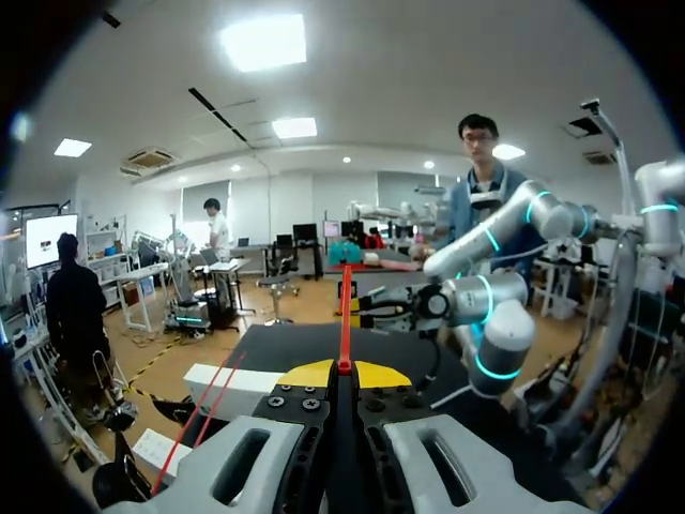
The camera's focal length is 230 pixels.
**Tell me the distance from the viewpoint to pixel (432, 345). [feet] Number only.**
2.2

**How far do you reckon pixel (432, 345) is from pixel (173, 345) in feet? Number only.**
8.4

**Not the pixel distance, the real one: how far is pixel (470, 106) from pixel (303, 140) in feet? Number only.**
8.6

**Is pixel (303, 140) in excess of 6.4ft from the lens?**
yes

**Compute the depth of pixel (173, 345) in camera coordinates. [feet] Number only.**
6.0

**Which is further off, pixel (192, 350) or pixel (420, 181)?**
pixel (420, 181)

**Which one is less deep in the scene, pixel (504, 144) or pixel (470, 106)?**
pixel (470, 106)

